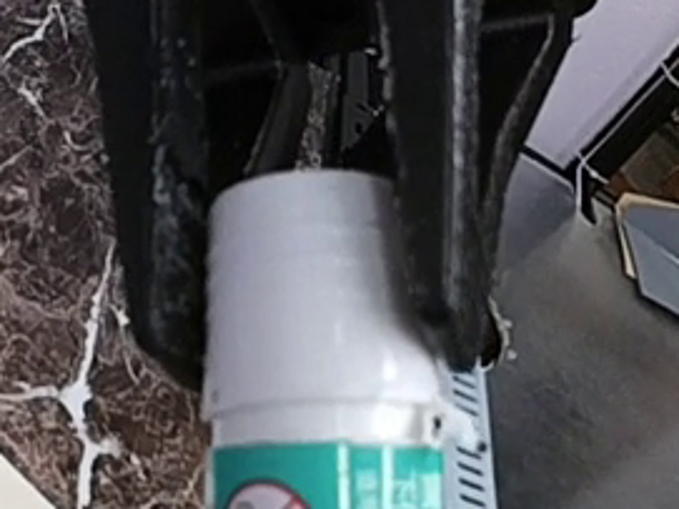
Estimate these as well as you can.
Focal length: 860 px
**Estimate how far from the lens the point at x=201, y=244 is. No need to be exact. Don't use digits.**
Nine centimetres.

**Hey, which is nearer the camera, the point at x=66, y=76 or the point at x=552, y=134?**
The point at x=66, y=76.

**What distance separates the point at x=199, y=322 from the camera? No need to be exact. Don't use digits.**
Eight centimetres.

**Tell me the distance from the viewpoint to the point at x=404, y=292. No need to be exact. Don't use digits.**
Eight centimetres.

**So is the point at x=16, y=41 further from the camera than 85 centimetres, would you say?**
Nope.

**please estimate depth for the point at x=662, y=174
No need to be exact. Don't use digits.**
Three hundred seventy centimetres.

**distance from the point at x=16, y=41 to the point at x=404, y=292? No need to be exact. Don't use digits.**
Fifty centimetres.

